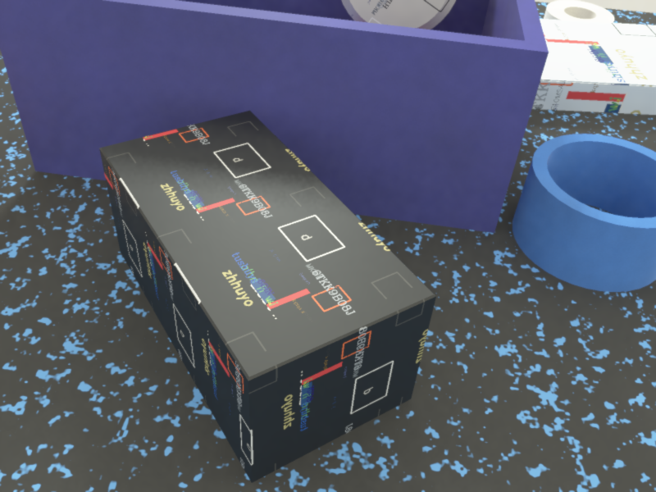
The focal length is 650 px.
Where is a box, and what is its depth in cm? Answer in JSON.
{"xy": [266, 286], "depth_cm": 26.0}
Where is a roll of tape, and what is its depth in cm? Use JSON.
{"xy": [583, 230], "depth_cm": 35.4}
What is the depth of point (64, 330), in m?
0.33
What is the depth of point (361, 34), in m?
0.34
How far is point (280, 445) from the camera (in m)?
0.27
